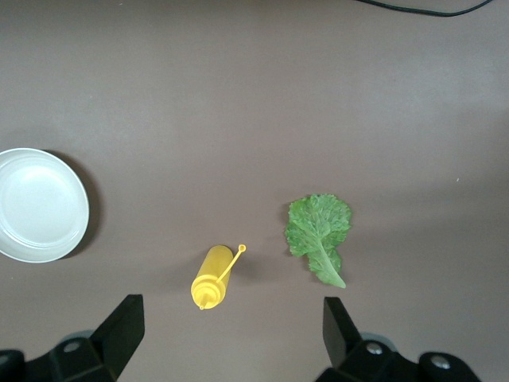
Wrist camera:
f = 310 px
From the camera's view, can you rule out the green lettuce leaf being to the right of the yellow squeeze bottle near x=209, y=286?
no
Is the gripper's horizontal pixel coordinate larger or smaller than the yellow squeeze bottle near x=209, y=286's, when x is measured from the left edge of the camera image?
larger
If someone viewed this photo upside down, would the yellow squeeze bottle near x=209, y=286 look lower than the green lettuce leaf to them?
no
